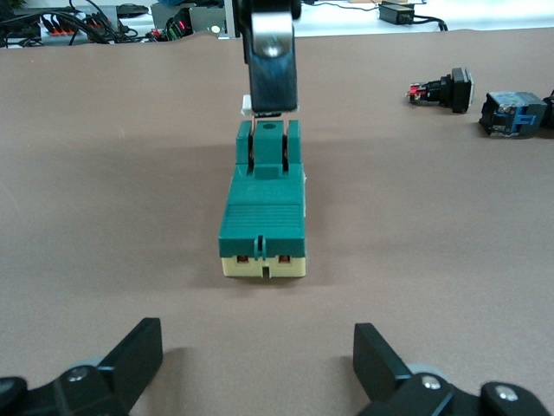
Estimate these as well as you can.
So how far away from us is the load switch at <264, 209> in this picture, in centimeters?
roughly 18.1 cm
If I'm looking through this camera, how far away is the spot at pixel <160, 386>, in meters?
roughly 0.136 m
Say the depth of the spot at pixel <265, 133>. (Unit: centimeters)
roughly 21.4 cm
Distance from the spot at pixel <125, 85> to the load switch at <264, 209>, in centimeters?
roughly 38.8 cm
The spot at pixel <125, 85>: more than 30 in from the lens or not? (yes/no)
no
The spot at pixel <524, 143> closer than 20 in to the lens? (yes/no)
yes
